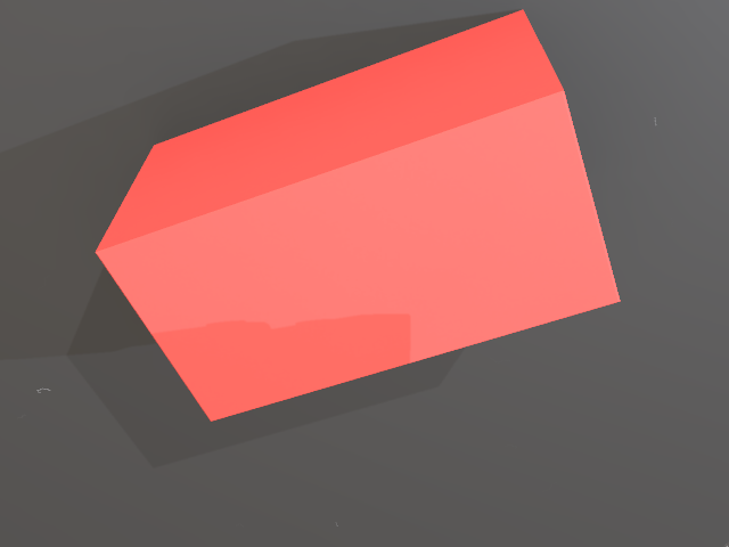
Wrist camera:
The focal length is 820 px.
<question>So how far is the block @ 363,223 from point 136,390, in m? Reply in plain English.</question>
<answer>The Euclidean distance from the block @ 363,223 to point 136,390 measures 0.113 m.</answer>
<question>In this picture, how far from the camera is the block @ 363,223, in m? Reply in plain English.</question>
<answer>Along the camera's viewing axis, the block @ 363,223 is 0.144 m out.</answer>
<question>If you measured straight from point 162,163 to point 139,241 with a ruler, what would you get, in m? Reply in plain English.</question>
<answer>Measured point to point, point 162,163 and point 139,241 are 0.033 m apart.</answer>
